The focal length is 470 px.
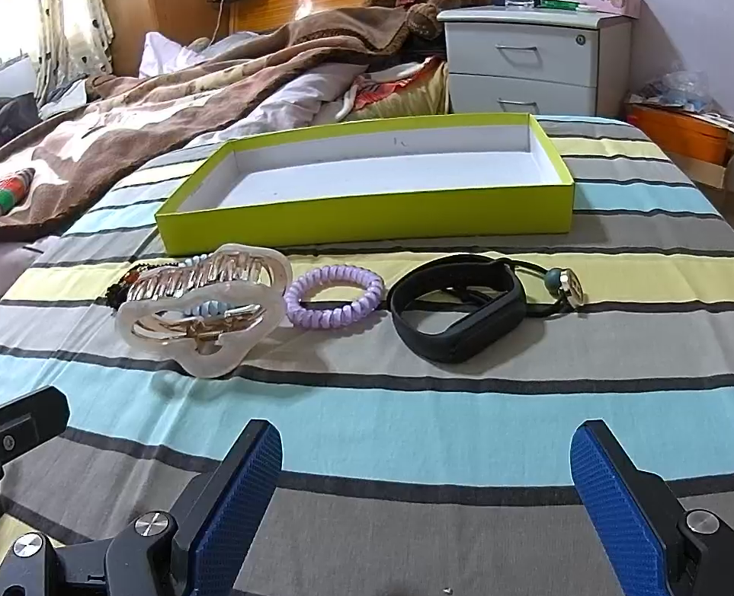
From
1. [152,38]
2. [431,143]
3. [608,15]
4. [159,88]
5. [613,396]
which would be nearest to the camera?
[613,396]

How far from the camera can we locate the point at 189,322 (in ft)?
0.705

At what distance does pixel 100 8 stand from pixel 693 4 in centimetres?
284.4

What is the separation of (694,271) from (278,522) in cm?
24.7

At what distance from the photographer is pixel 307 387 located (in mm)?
203

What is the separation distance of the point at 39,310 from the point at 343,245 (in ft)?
0.797

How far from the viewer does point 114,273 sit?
12.47 inches

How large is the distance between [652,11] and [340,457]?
4.797 ft

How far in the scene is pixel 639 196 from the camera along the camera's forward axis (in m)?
0.294

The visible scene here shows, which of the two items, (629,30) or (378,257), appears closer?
(378,257)

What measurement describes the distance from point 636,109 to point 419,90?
0.579m

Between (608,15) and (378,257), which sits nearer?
(378,257)

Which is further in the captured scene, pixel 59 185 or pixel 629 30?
pixel 629 30

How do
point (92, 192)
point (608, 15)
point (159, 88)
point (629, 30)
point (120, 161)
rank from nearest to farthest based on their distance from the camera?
1. point (92, 192)
2. point (120, 161)
3. point (608, 15)
4. point (629, 30)
5. point (159, 88)

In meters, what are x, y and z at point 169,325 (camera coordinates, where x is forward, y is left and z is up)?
(0.213, 0.096, -0.013)

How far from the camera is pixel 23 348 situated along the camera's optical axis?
0.265 meters

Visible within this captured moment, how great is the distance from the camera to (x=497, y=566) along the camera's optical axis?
0.414 ft

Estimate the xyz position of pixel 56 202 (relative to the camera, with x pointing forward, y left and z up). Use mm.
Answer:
(659, 533, 161)

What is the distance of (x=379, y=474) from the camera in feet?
0.533

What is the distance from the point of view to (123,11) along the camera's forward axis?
6.342 ft

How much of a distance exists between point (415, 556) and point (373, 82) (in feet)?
3.647

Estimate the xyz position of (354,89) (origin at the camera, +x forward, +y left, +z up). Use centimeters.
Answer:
(102.4, 4.0, 48.7)

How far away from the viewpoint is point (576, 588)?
11.3cm
